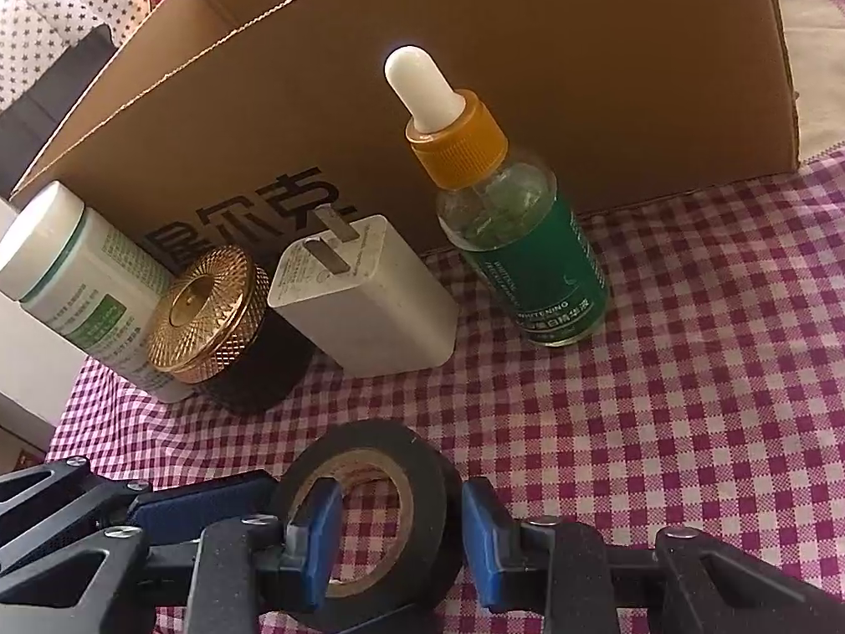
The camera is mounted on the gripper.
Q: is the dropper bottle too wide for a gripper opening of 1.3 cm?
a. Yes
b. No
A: a.
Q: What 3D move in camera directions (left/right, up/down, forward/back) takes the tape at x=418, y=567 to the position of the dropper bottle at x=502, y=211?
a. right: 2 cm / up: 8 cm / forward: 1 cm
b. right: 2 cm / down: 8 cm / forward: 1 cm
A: a.
